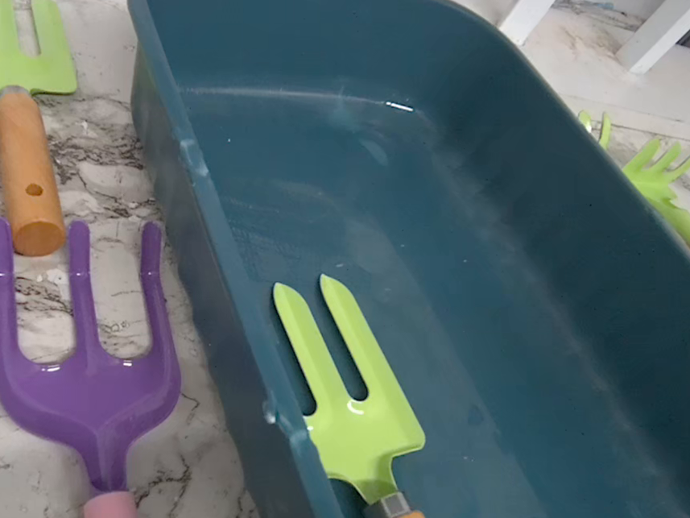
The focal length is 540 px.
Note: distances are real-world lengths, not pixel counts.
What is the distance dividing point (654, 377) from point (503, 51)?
188 millimetres

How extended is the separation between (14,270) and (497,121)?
29.2cm

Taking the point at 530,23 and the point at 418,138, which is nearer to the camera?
the point at 418,138

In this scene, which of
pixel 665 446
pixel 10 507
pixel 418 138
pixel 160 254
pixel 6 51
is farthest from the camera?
pixel 418 138

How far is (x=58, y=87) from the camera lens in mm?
264

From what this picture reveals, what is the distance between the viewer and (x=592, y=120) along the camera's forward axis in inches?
22.16

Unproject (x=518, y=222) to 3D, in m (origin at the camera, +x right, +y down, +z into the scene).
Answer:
(0.096, -0.018, 0.365)

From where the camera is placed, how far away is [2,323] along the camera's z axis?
0.181 m

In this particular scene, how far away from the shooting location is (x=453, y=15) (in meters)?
0.364

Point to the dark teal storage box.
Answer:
[590,361]

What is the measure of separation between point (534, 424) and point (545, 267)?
94mm

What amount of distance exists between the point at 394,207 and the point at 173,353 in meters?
0.173

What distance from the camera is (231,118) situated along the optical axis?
1.025 ft

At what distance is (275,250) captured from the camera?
0.274m

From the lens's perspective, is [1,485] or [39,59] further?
[39,59]

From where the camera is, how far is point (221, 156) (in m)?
0.292

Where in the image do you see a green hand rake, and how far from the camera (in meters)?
(338,398), 0.235 meters

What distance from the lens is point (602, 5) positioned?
0.793 meters

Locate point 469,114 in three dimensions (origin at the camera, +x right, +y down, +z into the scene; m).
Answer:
(0.071, -0.083, 0.384)
